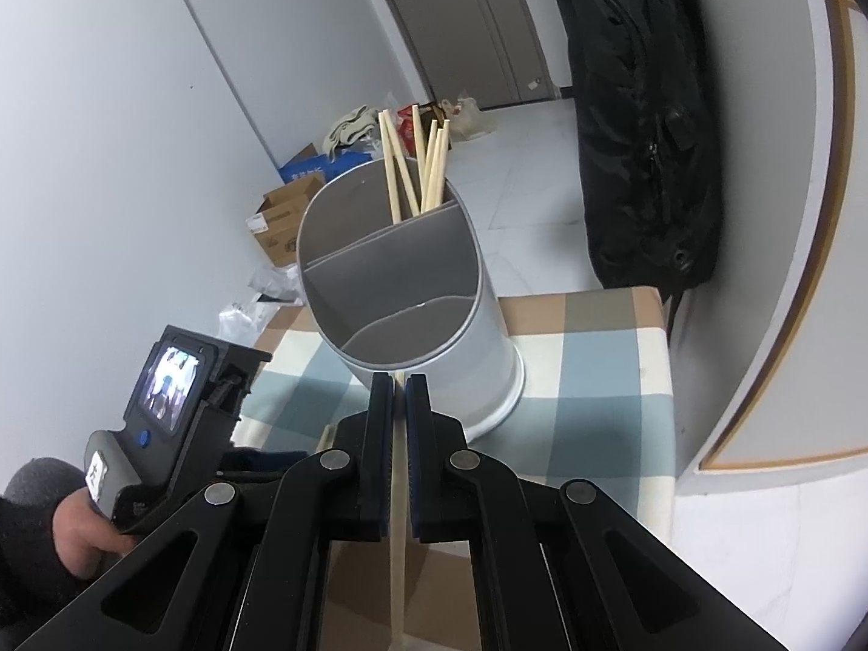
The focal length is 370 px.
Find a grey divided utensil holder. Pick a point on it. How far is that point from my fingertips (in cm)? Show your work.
Where the fingertips would meet: pixel (403, 391), depth ≈ 12.9 cm
Grey divided utensil holder: pixel (398, 279), depth ≈ 24.3 cm
Forward = object depth - fingertip depth = 24.3 - 12.9 = 11.4 cm
Right of the fingertips ≈ -0.3 cm
Down from the fingertips ≈ -4.2 cm
Straight-line distance = √(forward² + right² + down²) = √(11.4² + (-0.3)² + (-4.2)²) = 12.2 cm
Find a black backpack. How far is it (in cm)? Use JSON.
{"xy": [631, 13], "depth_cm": 19.7}
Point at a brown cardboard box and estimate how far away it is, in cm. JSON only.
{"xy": [273, 227], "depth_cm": 117.8}
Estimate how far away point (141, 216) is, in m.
0.905
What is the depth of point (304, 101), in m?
1.497
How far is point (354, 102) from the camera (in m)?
1.809
